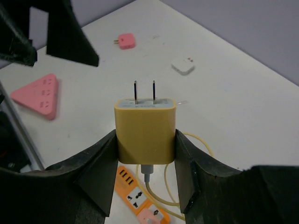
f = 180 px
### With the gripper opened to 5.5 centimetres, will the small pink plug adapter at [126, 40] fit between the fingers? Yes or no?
no

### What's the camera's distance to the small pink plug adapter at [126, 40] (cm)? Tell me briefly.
Looks like 66.4 centimetres.

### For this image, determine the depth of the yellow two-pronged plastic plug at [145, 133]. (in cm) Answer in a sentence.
I'd say 12.2 centimetres.

